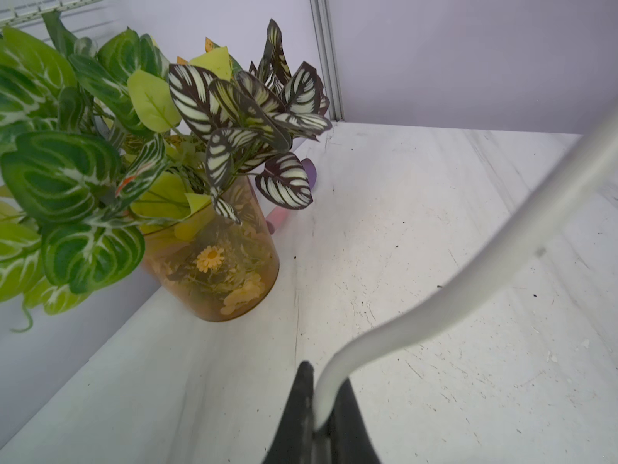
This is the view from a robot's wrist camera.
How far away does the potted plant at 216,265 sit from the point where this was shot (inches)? roughly 11.6 in
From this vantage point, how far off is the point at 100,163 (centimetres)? roughly 16.0 cm
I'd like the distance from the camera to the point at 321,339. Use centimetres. roughly 31.0 cm
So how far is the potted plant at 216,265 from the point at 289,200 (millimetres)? roughly 110 mm
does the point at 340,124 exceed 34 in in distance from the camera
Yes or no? no
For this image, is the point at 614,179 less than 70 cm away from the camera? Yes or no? yes
